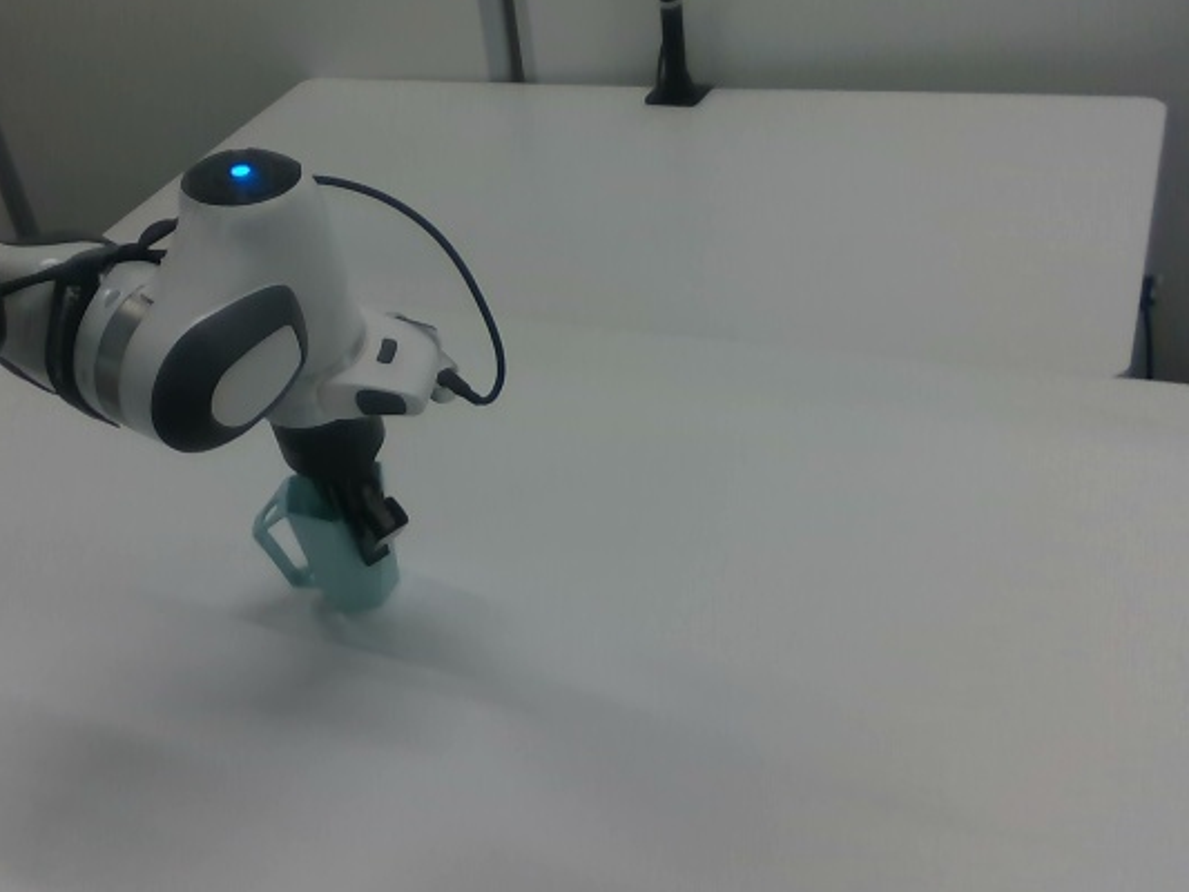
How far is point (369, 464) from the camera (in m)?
0.93
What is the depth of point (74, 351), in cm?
76.7
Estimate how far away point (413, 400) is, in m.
0.85
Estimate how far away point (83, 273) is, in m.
0.78
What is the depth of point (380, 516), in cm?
93.1
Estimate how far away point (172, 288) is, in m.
0.75
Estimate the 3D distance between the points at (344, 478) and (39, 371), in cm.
22.5
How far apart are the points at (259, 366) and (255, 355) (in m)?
0.01
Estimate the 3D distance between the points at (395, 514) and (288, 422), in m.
0.11
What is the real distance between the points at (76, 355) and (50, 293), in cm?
4.5
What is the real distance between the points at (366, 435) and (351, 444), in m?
0.01
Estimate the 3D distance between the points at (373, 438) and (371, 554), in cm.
13.0
